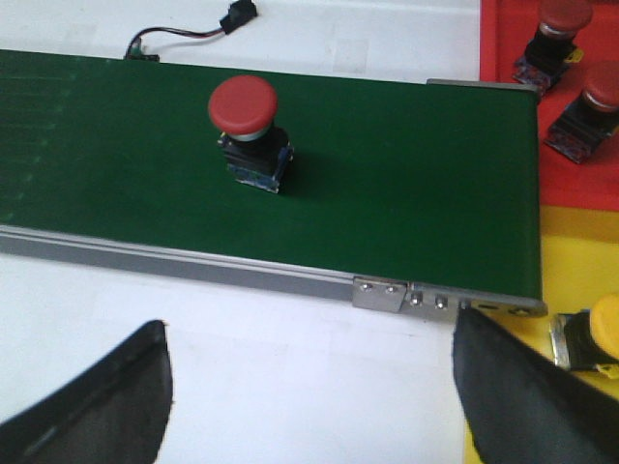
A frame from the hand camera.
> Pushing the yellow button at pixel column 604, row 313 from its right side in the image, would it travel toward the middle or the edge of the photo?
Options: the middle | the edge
the middle
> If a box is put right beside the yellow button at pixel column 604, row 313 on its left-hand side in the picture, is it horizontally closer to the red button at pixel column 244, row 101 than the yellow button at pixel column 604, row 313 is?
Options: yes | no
yes
